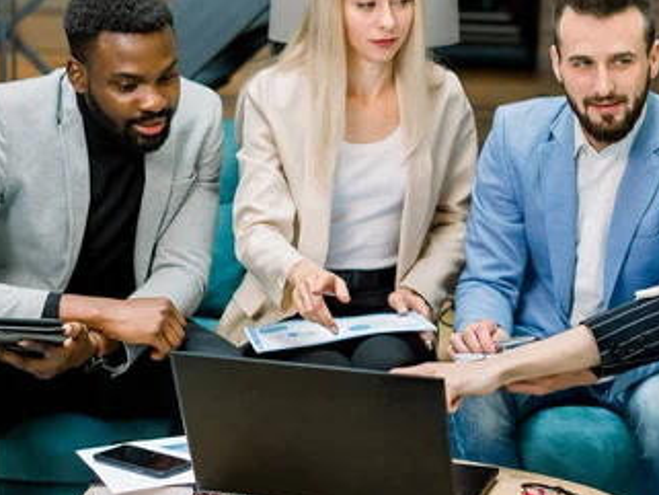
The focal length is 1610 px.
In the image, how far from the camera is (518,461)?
2.79 m

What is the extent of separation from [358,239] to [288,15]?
1.98ft

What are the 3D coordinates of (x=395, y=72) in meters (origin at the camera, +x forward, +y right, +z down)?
(3.18, 0.13, -0.35)

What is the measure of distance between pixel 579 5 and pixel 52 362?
43.3 inches

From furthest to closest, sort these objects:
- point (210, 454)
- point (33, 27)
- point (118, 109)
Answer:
point (33, 27) → point (118, 109) → point (210, 454)

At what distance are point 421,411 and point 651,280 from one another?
3.44 ft

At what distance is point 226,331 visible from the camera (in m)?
3.18

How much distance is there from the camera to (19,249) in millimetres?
3001

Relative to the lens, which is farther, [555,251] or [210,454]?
[555,251]

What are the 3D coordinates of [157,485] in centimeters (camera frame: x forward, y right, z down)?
(227, -24, 33)

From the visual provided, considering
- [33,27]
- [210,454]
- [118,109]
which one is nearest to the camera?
[210,454]

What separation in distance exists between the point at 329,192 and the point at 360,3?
1.20ft

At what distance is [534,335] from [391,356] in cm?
27

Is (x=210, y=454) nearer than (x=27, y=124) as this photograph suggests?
Yes

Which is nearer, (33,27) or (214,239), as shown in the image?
(214,239)

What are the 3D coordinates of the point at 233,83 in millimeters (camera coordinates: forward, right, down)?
(6701, -399, -680)

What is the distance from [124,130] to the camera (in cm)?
289

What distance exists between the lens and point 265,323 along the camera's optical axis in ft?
10.3

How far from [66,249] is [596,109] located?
1.00 meters

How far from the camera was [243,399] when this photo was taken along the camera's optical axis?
212cm

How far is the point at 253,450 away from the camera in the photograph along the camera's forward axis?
216 centimetres

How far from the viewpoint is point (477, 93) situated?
656cm

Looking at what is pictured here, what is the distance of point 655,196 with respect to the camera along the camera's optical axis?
291 cm
